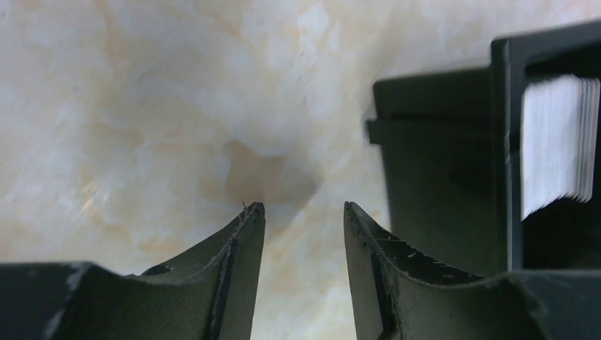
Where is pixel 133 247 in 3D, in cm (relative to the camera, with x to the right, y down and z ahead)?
(-7.0, 3.2, 13.1)

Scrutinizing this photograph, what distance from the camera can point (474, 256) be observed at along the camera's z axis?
5.29 inches

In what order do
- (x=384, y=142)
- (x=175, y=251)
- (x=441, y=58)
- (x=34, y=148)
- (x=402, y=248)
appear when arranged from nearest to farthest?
(x=402, y=248) → (x=34, y=148) → (x=175, y=251) → (x=384, y=142) → (x=441, y=58)

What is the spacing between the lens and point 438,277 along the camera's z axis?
0.213 feet

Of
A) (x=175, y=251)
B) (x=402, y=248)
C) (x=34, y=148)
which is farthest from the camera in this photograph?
(x=175, y=251)

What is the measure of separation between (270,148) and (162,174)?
4.9 cm

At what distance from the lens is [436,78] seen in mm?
129

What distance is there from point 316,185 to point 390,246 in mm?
79

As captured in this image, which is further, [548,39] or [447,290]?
[548,39]

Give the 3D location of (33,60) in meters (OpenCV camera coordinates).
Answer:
(-0.092, -0.038, 0.108)

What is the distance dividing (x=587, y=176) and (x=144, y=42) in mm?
195

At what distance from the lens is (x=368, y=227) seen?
10.8cm

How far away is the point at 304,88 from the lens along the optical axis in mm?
155

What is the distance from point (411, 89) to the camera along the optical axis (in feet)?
0.469

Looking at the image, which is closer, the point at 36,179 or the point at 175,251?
the point at 36,179

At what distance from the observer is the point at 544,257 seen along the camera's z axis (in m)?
0.212

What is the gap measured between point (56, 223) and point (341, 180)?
128mm

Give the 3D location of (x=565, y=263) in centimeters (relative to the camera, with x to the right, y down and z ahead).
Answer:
(17.3, 6.1, 20.3)

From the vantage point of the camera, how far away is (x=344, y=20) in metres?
0.159

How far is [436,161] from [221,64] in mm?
103

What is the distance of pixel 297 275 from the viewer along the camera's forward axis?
0.170m

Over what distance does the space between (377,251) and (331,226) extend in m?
0.088
